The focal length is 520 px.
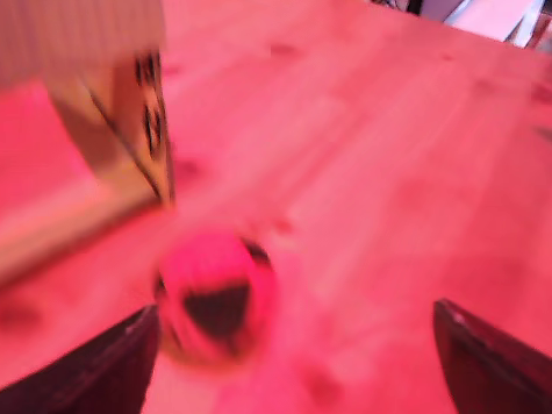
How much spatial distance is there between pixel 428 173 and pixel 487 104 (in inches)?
4.50

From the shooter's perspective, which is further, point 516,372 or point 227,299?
point 227,299

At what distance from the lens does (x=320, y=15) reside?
0.540 m

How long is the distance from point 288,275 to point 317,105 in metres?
0.175

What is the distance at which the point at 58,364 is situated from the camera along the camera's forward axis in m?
0.097

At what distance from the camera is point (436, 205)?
1.087ft

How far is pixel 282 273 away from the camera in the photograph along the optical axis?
286mm

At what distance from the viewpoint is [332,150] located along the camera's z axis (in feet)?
1.212

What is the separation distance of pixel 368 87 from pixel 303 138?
0.094 meters

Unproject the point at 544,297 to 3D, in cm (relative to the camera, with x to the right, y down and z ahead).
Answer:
(14.3, 4.8, 28.2)

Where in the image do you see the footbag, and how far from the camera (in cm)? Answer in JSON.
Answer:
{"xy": [215, 295], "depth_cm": 27.4}

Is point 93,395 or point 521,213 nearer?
point 93,395

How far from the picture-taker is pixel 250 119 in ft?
1.298

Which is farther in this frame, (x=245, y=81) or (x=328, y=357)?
(x=245, y=81)

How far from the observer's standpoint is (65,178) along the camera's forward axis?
330mm

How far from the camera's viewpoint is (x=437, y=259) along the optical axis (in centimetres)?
29.7

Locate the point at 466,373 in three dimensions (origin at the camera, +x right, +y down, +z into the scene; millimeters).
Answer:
(39, 34, 108)

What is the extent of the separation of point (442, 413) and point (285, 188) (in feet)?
0.528
